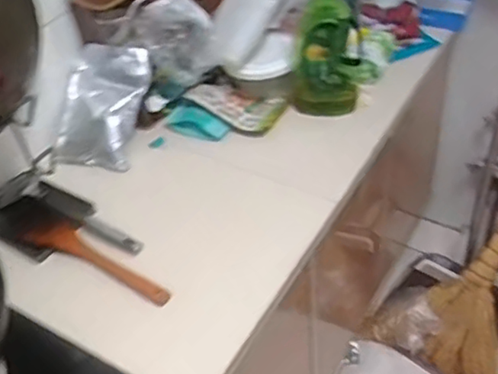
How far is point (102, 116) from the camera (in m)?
1.098
